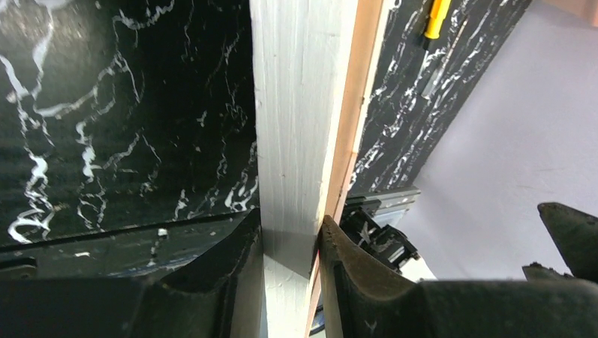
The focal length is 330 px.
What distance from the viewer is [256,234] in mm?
110

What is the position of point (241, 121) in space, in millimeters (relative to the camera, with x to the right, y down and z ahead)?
(-62, -50, 347)

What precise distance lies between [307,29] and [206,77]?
234 millimetres

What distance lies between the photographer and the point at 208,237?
432 millimetres

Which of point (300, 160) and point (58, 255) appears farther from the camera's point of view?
point (58, 255)

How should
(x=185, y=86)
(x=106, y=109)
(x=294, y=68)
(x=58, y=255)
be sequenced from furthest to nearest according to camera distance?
(x=58, y=255)
(x=185, y=86)
(x=106, y=109)
(x=294, y=68)

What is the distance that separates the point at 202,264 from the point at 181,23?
0.227 meters

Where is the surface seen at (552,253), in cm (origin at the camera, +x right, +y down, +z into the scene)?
(52.5, 17.5, 66.2)

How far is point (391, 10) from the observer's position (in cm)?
38.8

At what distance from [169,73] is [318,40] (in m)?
0.224

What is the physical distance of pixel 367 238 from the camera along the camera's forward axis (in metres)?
0.608

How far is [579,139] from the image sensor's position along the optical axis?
0.625 m

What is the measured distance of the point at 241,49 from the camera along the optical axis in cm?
29.5

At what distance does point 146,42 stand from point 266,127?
19.8cm

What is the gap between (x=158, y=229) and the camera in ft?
1.203

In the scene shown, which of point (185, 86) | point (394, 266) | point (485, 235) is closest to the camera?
point (185, 86)

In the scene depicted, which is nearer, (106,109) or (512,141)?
(106,109)

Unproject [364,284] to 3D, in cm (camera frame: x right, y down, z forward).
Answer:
(1.4, 2.4, 6.7)

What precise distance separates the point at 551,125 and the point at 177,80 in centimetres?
72.3

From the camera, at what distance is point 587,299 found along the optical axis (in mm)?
32

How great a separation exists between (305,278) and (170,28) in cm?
21.6

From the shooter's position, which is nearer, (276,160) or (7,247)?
(276,160)

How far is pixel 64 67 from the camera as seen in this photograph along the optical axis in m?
0.220
